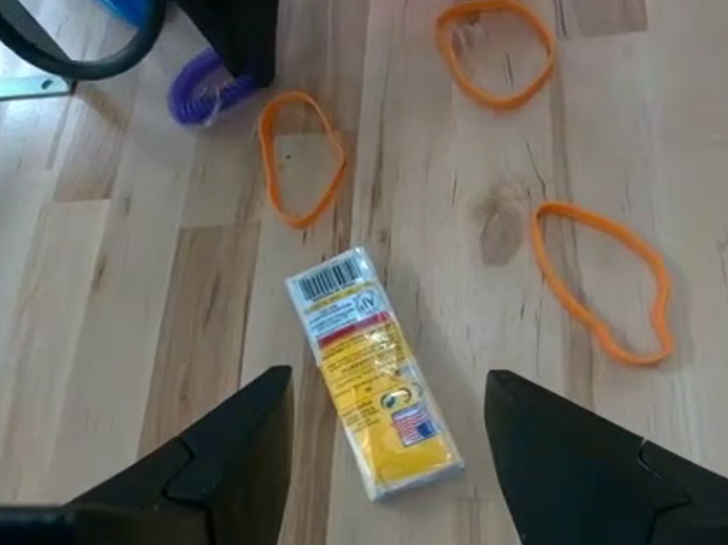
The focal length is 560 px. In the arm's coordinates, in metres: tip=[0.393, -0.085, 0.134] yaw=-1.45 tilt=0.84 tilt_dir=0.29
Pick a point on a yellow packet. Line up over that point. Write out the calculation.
Yellow packet: at (400, 439)
Where the gripper would land: (420, 490)
Error right in the picture ≈ -0.006 m
Error up in the picture ≈ 0.017 m
Picture right, in the arm's axes = (cos(yaw), sin(yaw)) = (cos(-1.45), sin(-1.45)) = (0.121, -0.993)
Picture up, in the arm's axes = (-sin(yaw), cos(yaw)) = (0.993, 0.121)
Move = error right × picture right + error up × picture up = -0.006 × (0.121, -0.993) + 0.017 × (0.993, 0.121) = (0.016, 0.008) m
Goal = tip + move = (0.393, -0.085) + (0.016, 0.008) = (0.409, -0.077) m
Length of the move = √(0.016² + 0.008²) = 0.018 m
Lined up to begin with (within 0.02 m)? 0.018 < 0.02, so yes
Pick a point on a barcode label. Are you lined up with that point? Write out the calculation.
Barcode label: at (336, 275)
Where the gripper would land: (420, 490)
Error right in the picture ≈ -0.028 m
Error up in the picture ≈ 0.084 m
Picture right, in the arm's axes = (cos(yaw), sin(yaw)) = (cos(-1.45), sin(-1.45)) = (0.121, -0.993)
Picture up, in the arm's axes = (-sin(yaw), cos(yaw)) = (0.993, 0.121)
Move = error right × picture right + error up × picture up = -0.028 × (0.121, -0.993) + 0.084 × (0.993, 0.121) = (0.080, 0.038) m
Goal = tip + move = (0.393, -0.085) + (0.080, 0.038) = (0.473, -0.047) m
Length of the move = √(0.080² + 0.038²) = 0.089 m
Lined up (within 0.02 m)? 0.089 ≥ 0.02, so no
